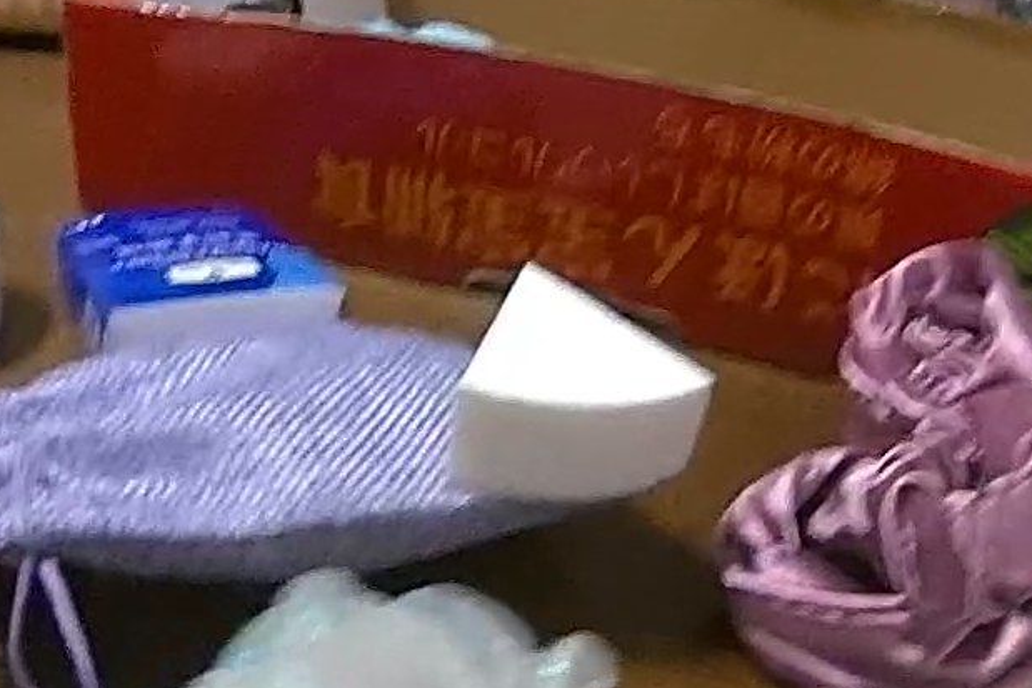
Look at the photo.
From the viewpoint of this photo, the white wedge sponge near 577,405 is 0.192m away.
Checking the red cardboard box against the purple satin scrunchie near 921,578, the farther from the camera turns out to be the red cardboard box.
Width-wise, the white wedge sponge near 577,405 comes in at 0.039m.
